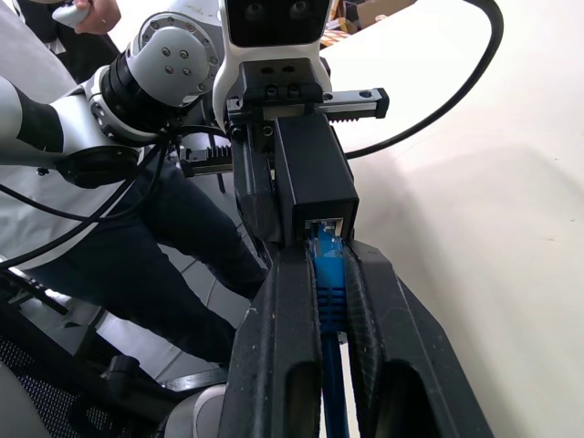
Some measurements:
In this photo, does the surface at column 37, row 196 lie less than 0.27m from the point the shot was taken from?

no

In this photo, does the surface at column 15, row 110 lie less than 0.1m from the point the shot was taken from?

no

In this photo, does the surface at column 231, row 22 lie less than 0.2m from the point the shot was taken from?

yes

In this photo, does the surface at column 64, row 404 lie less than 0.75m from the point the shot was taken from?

yes

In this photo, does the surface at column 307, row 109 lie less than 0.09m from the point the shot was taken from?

no

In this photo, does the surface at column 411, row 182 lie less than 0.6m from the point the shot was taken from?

yes

